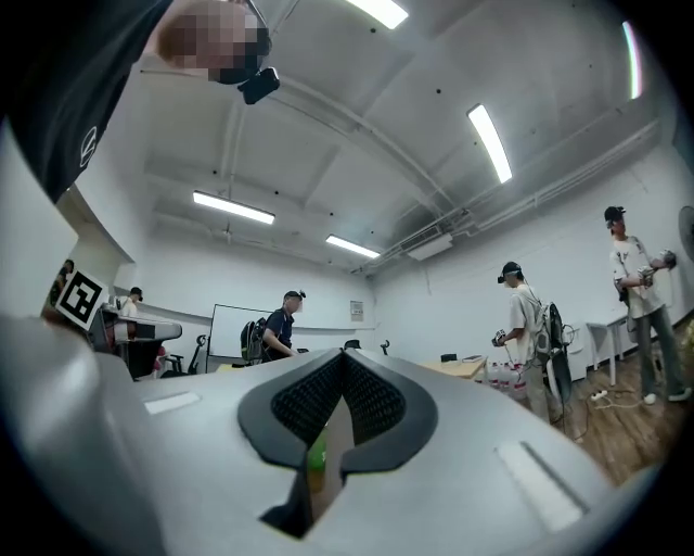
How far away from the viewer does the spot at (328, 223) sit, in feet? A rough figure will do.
It's 11 ft away.
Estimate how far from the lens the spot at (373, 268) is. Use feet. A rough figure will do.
Maybe 16 ft.
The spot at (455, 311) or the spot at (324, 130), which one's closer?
Pretty sure it's the spot at (324, 130).
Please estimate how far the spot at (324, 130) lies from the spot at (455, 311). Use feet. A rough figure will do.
About 13 ft, straight-line.
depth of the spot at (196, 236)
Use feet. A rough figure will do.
Roughly 9 ft.
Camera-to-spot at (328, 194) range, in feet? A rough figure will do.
Looks like 9 ft.
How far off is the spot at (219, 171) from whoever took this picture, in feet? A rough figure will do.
Depth: 6 ft.
